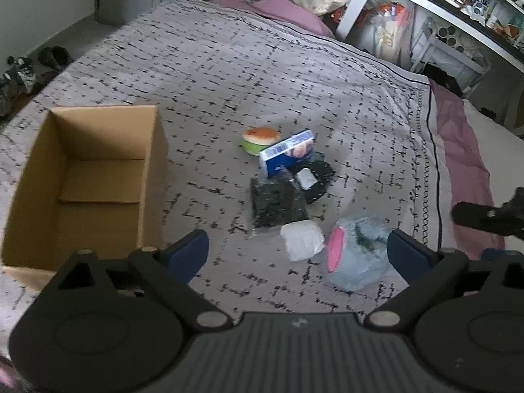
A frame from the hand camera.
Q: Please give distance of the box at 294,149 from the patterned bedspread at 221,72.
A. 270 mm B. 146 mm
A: A
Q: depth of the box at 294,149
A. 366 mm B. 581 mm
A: A
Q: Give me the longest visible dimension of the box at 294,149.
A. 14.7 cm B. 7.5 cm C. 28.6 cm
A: B
